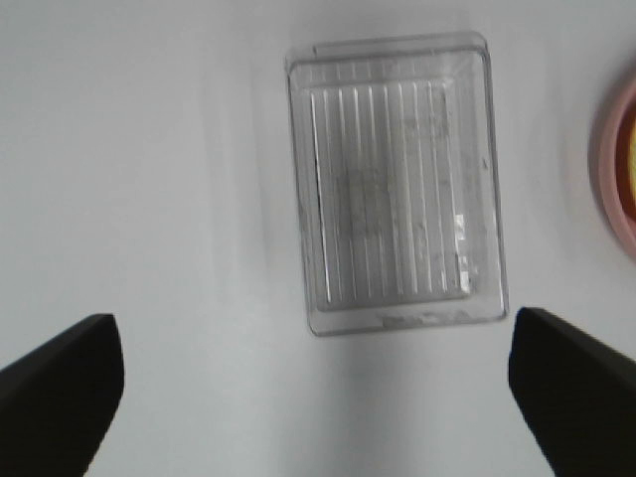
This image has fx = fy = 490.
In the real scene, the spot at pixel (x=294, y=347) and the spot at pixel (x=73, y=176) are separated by 20.9 centimetres, point to point.
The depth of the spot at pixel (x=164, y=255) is 36.8 centimetres.
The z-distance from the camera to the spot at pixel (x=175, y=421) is 36.6 centimetres.
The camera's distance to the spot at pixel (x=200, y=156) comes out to 37.0 centimetres.
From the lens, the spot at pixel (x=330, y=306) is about 37.1 centimetres away.
